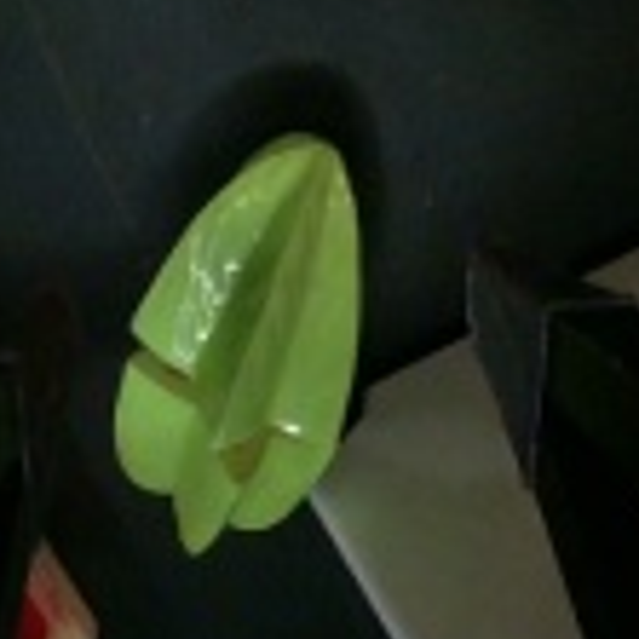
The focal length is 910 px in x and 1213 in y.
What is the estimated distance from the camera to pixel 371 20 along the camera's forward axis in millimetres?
184

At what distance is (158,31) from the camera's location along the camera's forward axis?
18.8cm

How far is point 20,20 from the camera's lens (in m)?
0.19

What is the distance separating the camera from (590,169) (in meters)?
0.20

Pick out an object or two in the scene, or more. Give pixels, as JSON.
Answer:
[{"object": "starfruit", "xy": [250, 342]}]

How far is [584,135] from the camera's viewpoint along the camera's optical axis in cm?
19.5

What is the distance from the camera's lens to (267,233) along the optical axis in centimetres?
19.3

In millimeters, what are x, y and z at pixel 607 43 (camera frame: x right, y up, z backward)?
(58, 42, -184)

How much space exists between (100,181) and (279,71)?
0.05 meters

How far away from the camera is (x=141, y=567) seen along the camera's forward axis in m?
0.28

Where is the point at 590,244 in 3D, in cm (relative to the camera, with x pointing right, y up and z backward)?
(6.1, 1.3, -20.9)

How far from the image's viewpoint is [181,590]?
0.943 feet

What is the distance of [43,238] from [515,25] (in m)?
0.12
